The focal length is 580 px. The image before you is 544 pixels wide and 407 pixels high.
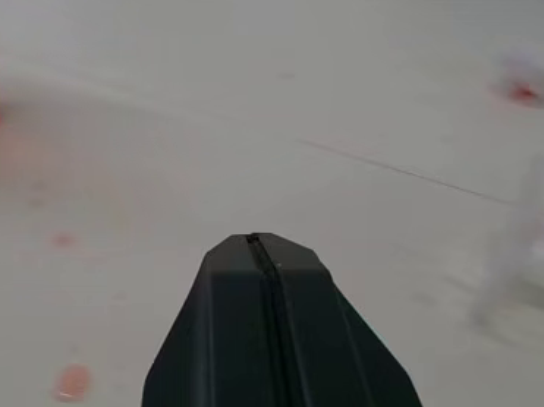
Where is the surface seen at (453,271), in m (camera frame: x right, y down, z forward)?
(0.079, 0.030, 0.268)

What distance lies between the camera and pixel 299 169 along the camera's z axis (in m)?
0.320

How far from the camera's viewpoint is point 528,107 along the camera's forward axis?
0.384 m

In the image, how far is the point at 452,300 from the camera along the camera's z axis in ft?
0.838

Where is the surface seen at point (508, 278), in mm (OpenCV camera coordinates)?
(102, 33, 267)

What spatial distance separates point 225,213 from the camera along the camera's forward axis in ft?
0.944

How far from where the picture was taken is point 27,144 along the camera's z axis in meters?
0.321

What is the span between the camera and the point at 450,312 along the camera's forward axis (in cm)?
25.1

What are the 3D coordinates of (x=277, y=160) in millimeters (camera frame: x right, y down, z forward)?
(3, -24, 325)

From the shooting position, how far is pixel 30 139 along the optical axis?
1.060 ft

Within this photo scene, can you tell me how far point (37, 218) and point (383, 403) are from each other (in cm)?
24.6

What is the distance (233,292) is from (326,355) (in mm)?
14

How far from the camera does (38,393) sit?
205 millimetres

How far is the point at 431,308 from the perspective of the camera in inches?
9.92

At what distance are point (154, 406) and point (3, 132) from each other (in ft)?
1.009
